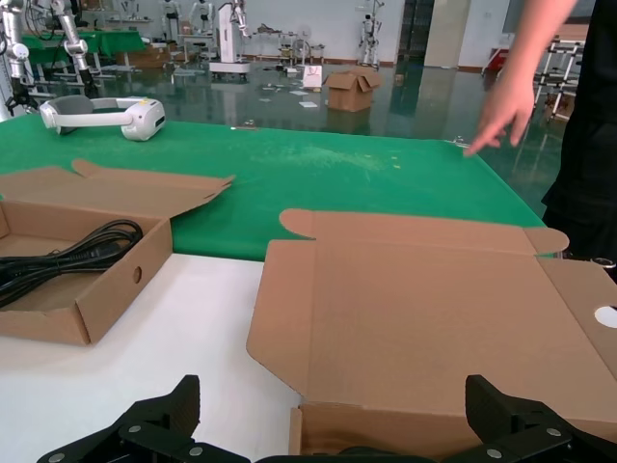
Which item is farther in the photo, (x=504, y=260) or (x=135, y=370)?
(x=504, y=260)

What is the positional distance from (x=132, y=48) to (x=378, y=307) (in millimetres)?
6139

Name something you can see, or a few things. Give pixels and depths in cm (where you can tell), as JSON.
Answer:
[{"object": "person", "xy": [593, 145]}, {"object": "shiny dark floor", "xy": [386, 107], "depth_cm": 390.3}]

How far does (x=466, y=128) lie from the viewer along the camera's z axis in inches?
134.96

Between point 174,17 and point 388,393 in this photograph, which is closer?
point 388,393

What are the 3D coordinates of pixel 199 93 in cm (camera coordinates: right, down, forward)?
(-124.6, -156.9, 420.7)

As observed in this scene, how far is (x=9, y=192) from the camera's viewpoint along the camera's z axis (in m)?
0.514

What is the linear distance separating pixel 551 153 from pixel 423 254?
3321mm

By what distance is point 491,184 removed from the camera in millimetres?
710

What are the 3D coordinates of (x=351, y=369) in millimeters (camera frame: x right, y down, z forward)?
(28, 95, 262)

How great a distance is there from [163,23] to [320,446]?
6.470 m

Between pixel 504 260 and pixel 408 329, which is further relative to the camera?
pixel 504 260

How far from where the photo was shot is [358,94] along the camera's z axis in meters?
3.472

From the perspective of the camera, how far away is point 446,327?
30.1cm

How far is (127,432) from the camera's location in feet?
0.338

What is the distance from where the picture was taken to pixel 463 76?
17.470 ft

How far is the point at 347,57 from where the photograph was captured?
5463 millimetres

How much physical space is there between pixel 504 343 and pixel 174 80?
205.39 inches
